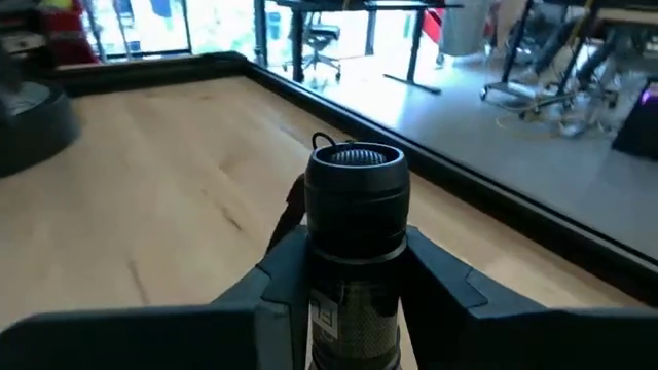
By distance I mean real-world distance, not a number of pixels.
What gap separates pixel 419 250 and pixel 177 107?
1.313ft

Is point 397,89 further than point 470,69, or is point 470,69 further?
point 470,69

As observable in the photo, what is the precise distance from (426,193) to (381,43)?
13.610 feet

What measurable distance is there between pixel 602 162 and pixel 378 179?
2757 millimetres

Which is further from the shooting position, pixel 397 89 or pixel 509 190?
pixel 397 89

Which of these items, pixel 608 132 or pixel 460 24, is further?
pixel 460 24

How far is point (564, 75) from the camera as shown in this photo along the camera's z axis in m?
2.909

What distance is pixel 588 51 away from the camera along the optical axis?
2.946 meters

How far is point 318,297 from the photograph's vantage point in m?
0.091

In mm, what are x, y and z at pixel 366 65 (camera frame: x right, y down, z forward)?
(437, -1370, 3816)

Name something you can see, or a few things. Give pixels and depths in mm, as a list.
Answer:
- flashlight (354, 206): 80 mm

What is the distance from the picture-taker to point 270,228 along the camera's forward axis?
0.228m

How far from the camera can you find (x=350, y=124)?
0.357 m

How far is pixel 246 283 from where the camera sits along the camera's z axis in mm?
70

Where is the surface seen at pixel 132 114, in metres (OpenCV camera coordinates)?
(-0.227, -0.083, 0.387)

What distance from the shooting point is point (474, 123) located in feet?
8.674

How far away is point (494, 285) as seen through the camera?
6.8 cm

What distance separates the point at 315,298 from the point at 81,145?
33.0cm
